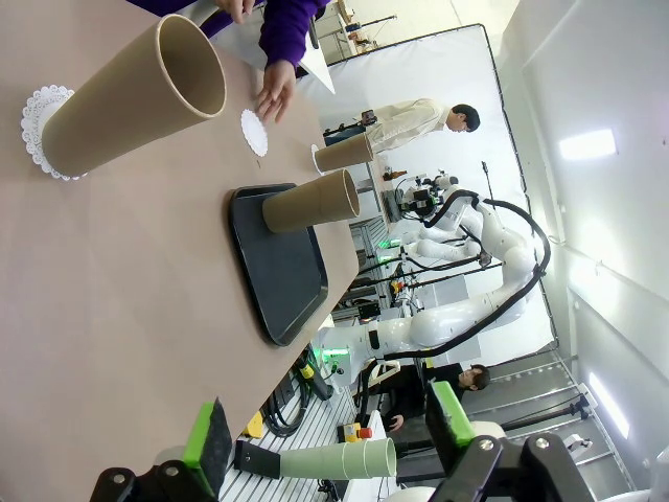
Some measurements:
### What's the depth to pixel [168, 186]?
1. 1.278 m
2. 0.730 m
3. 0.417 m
3

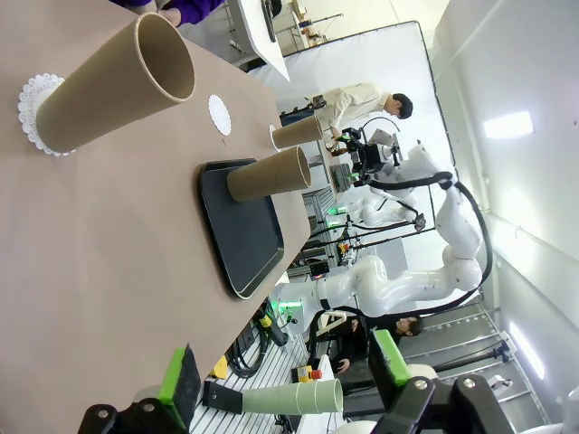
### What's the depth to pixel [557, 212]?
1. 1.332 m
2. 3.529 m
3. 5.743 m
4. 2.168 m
4

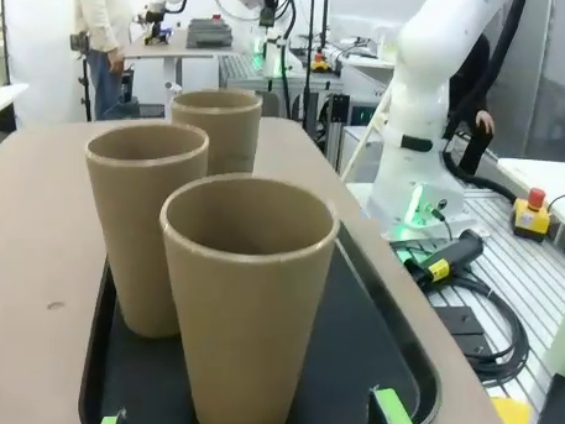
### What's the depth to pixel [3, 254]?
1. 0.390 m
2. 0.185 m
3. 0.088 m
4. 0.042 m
1

